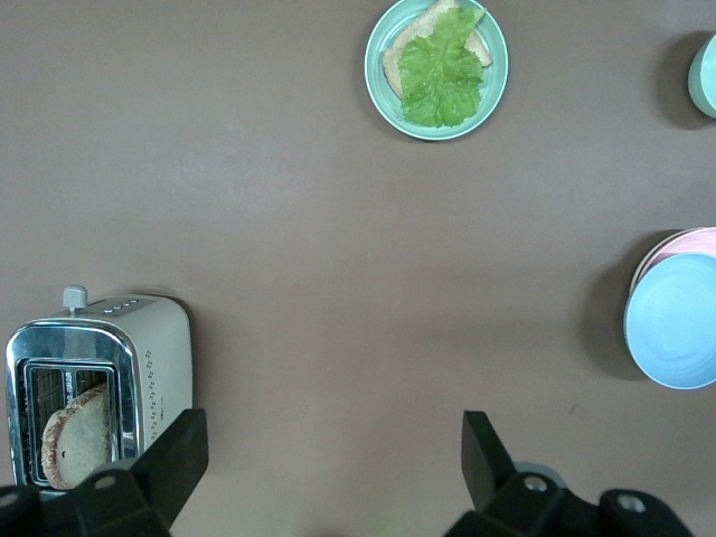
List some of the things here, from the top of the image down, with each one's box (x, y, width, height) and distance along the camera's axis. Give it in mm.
1. mint green plate: [365, 0, 143, 141], 602 mm
2. bread slice: [381, 0, 111, 98], 578 mm
3. green lettuce leaf: [398, 8, 86, 118], 584 mm
4. pink plate: [630, 227, 86, 65], 637 mm
5. light blue bowl: [624, 253, 92, 136], 655 mm
6. silver toaster: [6, 285, 186, 207], 508 mm
7. bread slice: [41, 384, 70, 106], 483 mm

